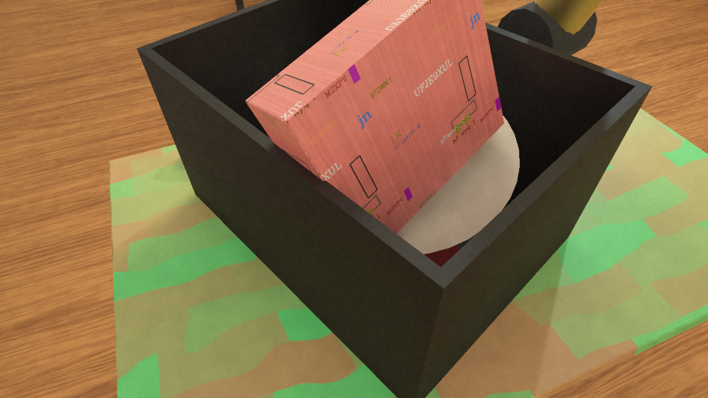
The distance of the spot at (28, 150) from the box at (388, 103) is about 78 inches.
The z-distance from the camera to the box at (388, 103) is 13 inches.
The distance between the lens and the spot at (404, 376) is 15 inches.
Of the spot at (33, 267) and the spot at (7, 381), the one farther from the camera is the spot at (33, 267).
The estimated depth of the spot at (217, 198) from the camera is 21 inches.
